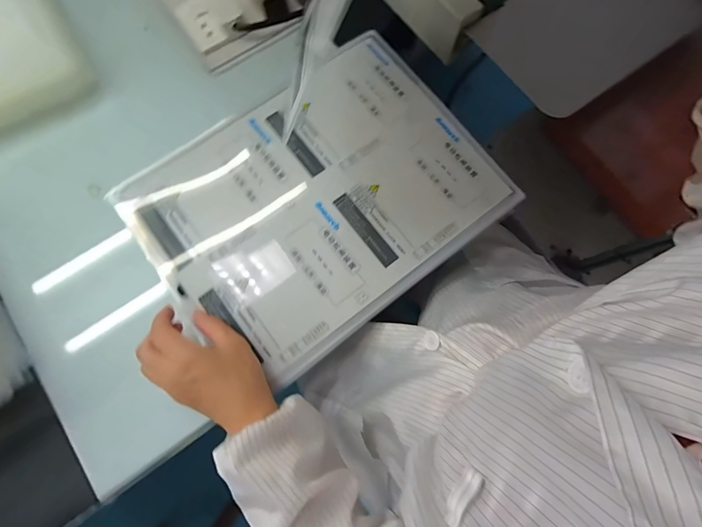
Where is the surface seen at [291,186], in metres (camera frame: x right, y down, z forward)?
(-0.068, -0.089, 0.407)

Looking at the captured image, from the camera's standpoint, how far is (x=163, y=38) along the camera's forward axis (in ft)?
1.602

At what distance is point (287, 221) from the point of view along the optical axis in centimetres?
39.3

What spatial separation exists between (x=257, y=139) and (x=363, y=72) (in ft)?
0.520

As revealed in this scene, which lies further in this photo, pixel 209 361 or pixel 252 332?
pixel 252 332

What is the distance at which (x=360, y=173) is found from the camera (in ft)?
1.347

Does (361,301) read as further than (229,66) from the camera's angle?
No

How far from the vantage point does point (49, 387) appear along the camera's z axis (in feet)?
1.287

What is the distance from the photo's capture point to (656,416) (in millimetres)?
154

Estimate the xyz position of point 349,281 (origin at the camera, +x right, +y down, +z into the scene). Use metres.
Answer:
(-0.001, 0.020, 0.384)

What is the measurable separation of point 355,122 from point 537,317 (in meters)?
0.293

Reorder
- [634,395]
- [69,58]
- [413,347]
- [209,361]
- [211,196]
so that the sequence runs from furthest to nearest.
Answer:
1. [69,58]
2. [211,196]
3. [413,347]
4. [209,361]
5. [634,395]

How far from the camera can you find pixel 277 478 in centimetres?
27.8

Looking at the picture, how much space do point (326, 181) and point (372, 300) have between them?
146mm

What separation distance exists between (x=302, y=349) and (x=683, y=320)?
0.978 ft

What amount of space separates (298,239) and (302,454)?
21.1 cm

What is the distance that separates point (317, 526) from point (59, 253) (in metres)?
0.483

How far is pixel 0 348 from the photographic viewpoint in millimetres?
371

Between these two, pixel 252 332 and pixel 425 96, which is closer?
pixel 252 332

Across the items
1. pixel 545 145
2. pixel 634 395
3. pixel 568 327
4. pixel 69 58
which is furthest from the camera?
pixel 545 145

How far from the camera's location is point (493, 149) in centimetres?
77.1

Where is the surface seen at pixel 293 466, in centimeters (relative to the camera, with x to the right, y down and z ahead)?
(-4.7, 16.7, 28.9)

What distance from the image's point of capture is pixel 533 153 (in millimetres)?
732
